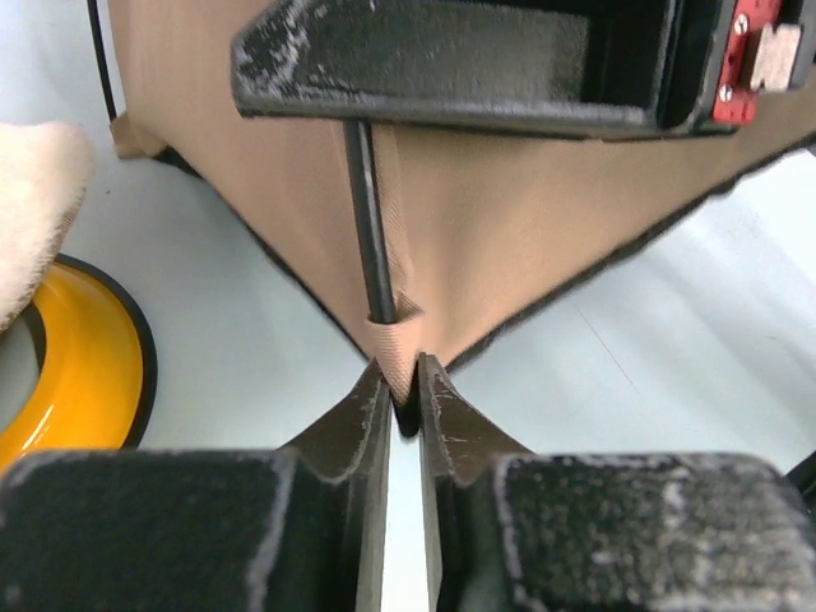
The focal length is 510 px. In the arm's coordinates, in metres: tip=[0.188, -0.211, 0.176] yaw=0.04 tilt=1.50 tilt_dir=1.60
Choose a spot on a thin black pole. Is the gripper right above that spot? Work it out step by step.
Thin black pole: pixel (369, 217)
Spot straight below the gripper: (405, 365)
Error right in the picture ≈ -0.017 m
Error up in the picture ≈ 0.009 m
Picture right, in the arm's axes = (cos(yaw), sin(yaw)) = (cos(0.04), sin(0.04)) = (0.999, 0.040)
Picture up, in the arm's axes = (-sin(yaw), cos(yaw)) = (-0.040, 0.999)
Move = error right · picture right + error up · picture up = -0.017 · (0.999, 0.040) + 0.009 · (-0.040, 0.999) = (-0.017, 0.008) m
New position = tip + move = (0.188, -0.211) + (-0.017, 0.008) = (0.171, -0.203) m
Length of the move = √((-0.017)² + 0.008²) = 0.019 m
Lined up (within 0.02 m)? 0.019 < 0.02, so yes
